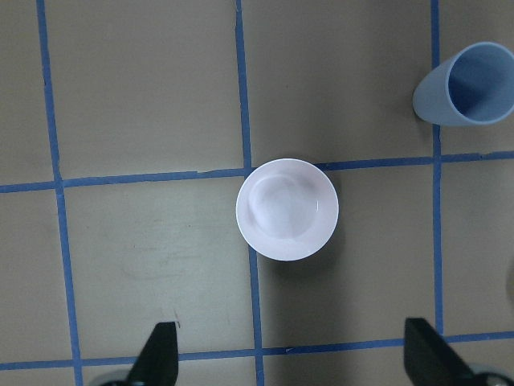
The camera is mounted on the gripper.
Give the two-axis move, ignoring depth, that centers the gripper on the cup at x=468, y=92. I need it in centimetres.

Right by 22.9 cm; up by 14.5 cm

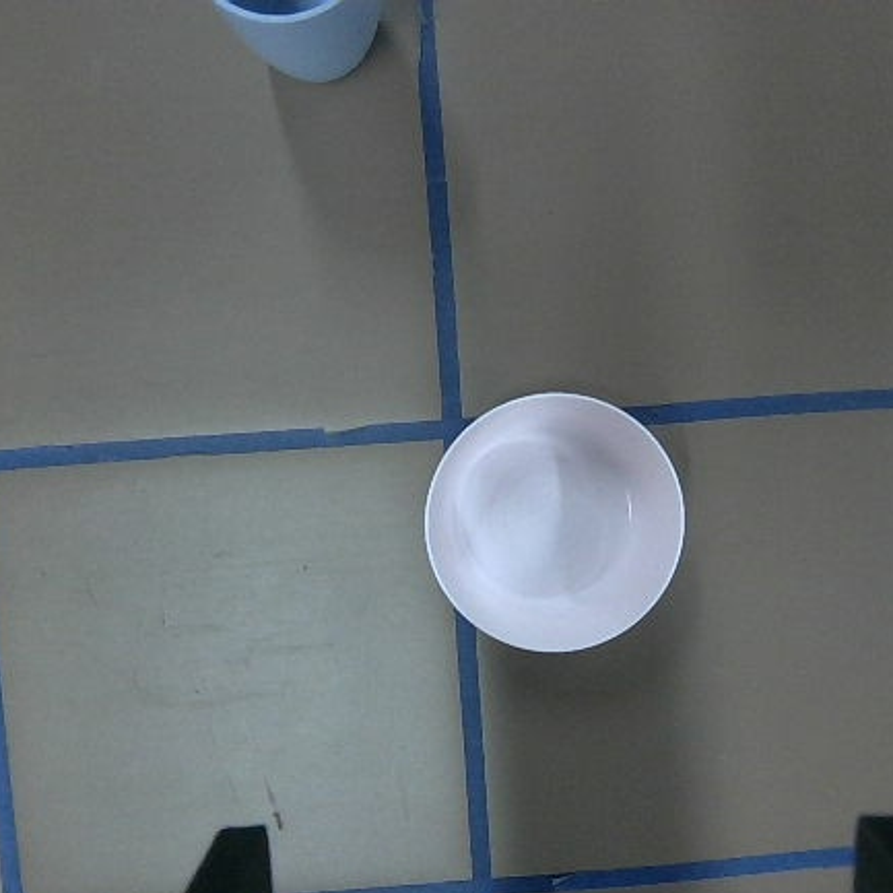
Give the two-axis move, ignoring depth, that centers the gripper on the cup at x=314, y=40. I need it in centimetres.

Left by 8.3 cm; up by 21.8 cm

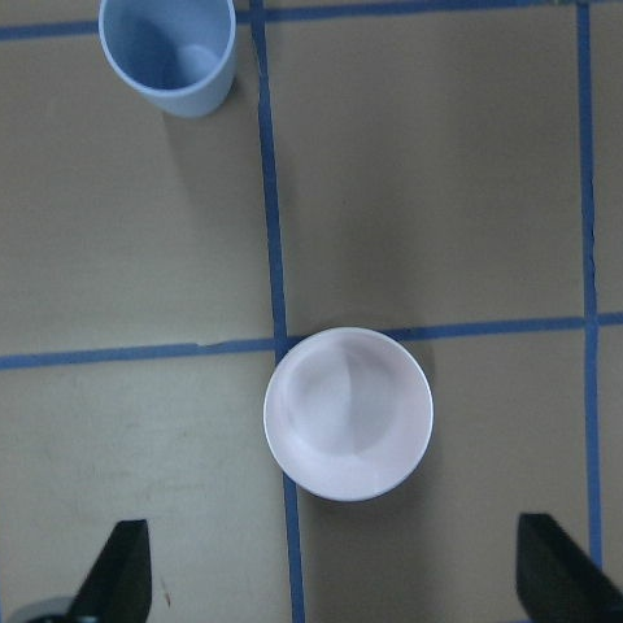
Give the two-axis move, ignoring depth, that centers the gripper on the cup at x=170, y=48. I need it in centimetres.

Left by 9.7 cm; up by 21.9 cm

